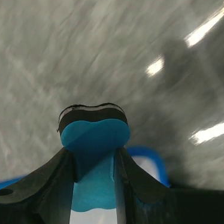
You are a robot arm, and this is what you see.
Q1. How far into the scene is the spot at pixel column 38, row 73, counting from the camera? Answer in cm.
A1. 25

Q2. Camera-to-eraser at column 94, row 140 range? Answer in cm.
A2. 13

Q3. How far off is the spot at pixel column 202, row 136 from whoever took this picture? Answer in cm.
A3. 16

Q4. What depth does the camera see the spot at pixel column 37, row 120 at? Answer in cm.
A4. 31

Q5. Which is nearer to us in this shot, the spot at pixel column 84, row 121 or the spot at pixel column 41, row 188?
A5. spot at pixel column 41, row 188

Q6. What's the camera depth reading for the spot at pixel column 45, row 120? Answer in cm.
A6. 29

Q7. the depth at the spot at pixel column 72, row 9? Answer in cm.
A7. 18

